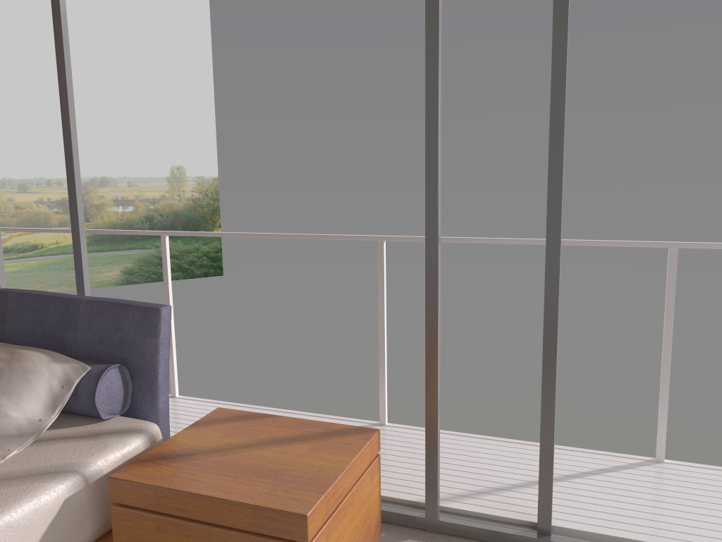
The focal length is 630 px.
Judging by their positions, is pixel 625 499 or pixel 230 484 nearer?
pixel 230 484

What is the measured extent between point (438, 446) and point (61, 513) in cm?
131

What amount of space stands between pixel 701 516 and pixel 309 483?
1.65m

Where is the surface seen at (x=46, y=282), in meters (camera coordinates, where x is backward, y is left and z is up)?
(-20.34, 10.22, -0.38)

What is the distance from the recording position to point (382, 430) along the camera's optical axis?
326 centimetres

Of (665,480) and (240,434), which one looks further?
(665,480)

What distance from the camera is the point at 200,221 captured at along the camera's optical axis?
889 inches

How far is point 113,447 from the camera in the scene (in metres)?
1.96

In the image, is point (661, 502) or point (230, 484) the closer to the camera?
point (230, 484)

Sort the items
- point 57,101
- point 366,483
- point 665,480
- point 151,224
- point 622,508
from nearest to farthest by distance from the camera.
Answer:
point 366,483
point 622,508
point 665,480
point 57,101
point 151,224

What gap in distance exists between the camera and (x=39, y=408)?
207 cm

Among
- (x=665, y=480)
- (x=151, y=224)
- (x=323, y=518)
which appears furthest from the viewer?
(x=151, y=224)

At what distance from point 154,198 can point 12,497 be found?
69.5 feet

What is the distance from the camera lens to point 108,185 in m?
20.9

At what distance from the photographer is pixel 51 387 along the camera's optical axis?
212 cm

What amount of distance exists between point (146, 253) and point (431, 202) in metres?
21.0

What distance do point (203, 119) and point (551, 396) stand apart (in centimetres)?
2168

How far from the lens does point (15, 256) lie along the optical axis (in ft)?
65.0

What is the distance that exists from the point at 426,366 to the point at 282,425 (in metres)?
0.60

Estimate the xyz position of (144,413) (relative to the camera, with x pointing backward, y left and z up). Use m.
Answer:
(-2.28, 0.79, -0.52)

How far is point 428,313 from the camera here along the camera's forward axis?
91.7 inches

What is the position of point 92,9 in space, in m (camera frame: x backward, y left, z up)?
(-19.98, 8.60, 8.35)

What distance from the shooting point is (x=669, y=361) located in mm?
2777
